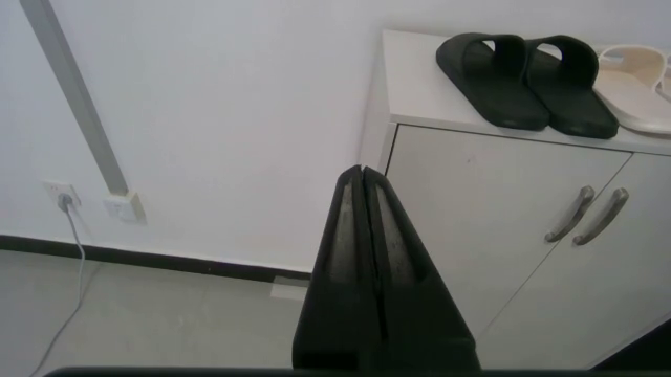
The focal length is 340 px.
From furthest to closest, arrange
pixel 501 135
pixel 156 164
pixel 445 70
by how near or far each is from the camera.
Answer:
pixel 156 164 → pixel 445 70 → pixel 501 135

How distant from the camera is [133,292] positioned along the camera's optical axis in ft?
3.120

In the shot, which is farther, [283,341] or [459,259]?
[283,341]

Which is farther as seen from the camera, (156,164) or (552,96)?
(156,164)

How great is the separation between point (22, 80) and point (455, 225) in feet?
2.693

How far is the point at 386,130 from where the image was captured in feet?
1.105

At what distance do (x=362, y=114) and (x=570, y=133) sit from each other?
37.4 centimetres

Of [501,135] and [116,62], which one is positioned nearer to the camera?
[501,135]

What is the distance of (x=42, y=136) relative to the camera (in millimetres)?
727

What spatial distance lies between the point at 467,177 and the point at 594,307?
1.247ft

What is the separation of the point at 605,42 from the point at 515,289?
0.434 m

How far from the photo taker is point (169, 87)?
0.637 metres

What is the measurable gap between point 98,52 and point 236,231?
489mm

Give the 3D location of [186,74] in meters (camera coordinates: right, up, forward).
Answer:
(-0.272, 0.214, 0.620)

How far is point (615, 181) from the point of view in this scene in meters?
0.373

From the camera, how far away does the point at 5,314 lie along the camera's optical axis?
34.75 inches

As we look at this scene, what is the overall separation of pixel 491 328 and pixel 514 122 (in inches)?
17.09

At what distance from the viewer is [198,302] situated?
0.952 meters

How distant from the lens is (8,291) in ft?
3.016

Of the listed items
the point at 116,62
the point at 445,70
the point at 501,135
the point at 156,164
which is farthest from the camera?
the point at 156,164

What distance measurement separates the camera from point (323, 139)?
2.269ft

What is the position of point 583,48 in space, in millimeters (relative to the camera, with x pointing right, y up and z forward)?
(289, 165, 388)

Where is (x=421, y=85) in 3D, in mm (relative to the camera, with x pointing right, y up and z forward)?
(98, 119, 380)
